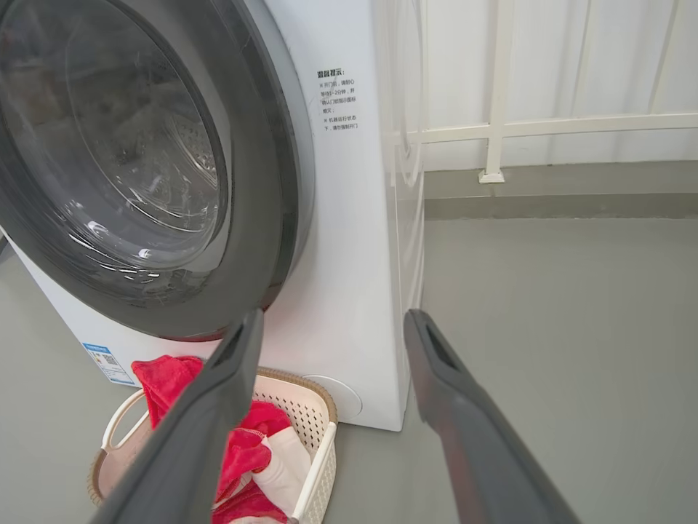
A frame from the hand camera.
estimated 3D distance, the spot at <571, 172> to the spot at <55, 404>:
138.4 cm
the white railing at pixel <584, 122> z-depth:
95.0 cm
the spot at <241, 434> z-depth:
41.5 cm
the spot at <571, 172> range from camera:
106.3 cm
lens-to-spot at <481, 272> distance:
82.9 cm
